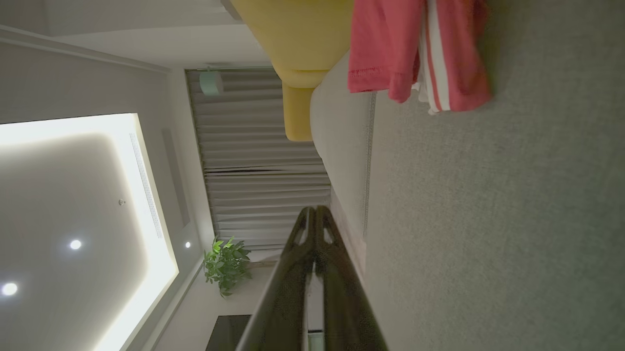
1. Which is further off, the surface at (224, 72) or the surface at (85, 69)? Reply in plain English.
The surface at (224, 72) is further.
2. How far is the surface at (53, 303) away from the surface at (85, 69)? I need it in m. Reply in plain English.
It's about 2.02 m.
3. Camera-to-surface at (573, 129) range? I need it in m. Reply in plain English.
It's about 0.10 m away.
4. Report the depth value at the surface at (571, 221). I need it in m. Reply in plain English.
Its depth is about 0.10 m.
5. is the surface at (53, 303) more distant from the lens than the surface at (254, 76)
No
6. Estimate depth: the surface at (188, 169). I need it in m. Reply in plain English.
About 3.77 m.
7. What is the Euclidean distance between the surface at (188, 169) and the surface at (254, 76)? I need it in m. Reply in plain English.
Roughly 1.76 m in a straight line.
